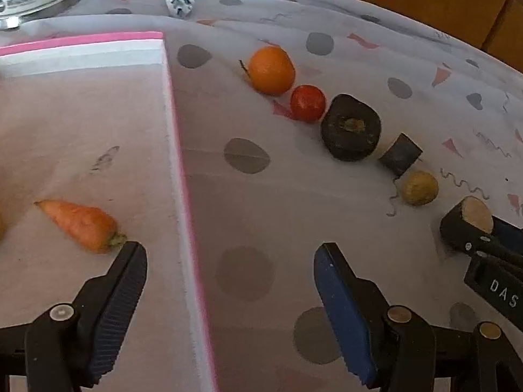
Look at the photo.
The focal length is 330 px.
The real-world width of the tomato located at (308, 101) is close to 3 cm.
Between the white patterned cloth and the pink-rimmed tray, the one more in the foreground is the pink-rimmed tray.
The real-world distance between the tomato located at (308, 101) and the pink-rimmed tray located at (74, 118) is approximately 17 cm.
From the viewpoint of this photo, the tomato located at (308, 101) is 24 cm away.
